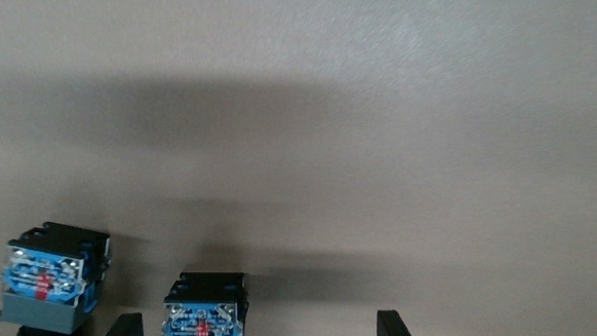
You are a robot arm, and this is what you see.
In the left-right direction, the green-capped switch at <47, 287> is displaced from the claw by 9.4 cm left.
Measured along the approach axis, the fingertips are short of the red button at <204, 325> by 1.2 cm.
In the left-right direction, the red button at <204, 325> is displaced from the claw by 2.6 cm left.
In the gripper frame, the vertical correction needed to align with the green-capped switch at <47, 287> is 0.9 cm up.
The remaining forward travel before the fingers are even with the green-capped switch at <47, 287> is 1.1 cm.
